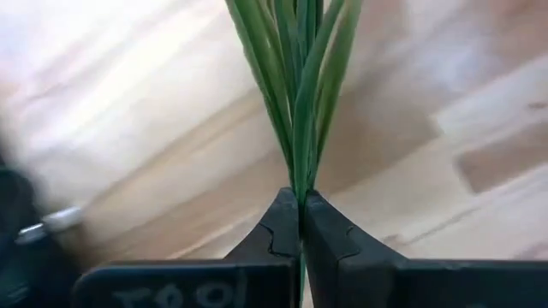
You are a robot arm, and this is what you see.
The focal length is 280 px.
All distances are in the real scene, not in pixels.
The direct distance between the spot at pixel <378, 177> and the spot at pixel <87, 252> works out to 17.4 centimeters.
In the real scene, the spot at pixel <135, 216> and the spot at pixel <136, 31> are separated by 10.1 centimeters, point to point.
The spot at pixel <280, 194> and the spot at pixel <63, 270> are 14.8 centimeters apart.
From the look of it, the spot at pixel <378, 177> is 13.4 centimeters from the camera.
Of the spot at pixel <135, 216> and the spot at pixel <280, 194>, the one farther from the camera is the spot at pixel <135, 216>.
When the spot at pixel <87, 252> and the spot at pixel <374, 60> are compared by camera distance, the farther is the spot at pixel <87, 252>.
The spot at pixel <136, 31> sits 14.1 centimeters from the camera.
